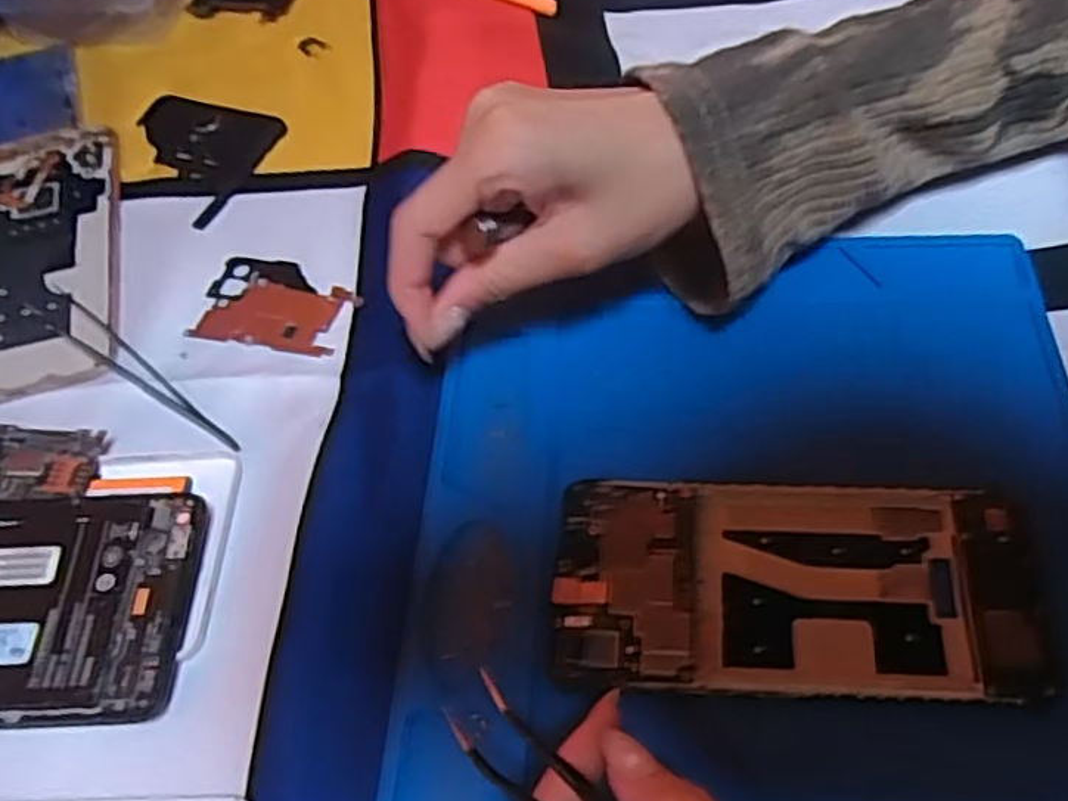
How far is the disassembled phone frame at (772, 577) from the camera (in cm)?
27.7
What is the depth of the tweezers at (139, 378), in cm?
33.6
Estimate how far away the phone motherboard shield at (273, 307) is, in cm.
35.5
